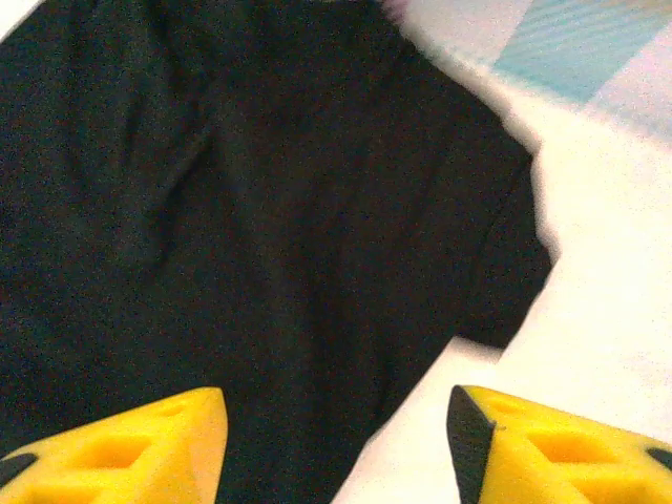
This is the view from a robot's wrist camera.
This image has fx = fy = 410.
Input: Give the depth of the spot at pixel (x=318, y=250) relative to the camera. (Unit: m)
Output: 0.290 meters.
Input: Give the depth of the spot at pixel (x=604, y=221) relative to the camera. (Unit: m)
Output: 0.321 meters.
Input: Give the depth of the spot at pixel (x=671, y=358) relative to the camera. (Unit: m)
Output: 0.299 meters.
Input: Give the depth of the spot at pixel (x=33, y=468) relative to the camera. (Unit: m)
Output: 0.060 meters.
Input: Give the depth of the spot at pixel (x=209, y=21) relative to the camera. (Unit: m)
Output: 0.312 meters.
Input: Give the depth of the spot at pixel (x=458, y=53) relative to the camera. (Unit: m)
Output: 0.356 meters.
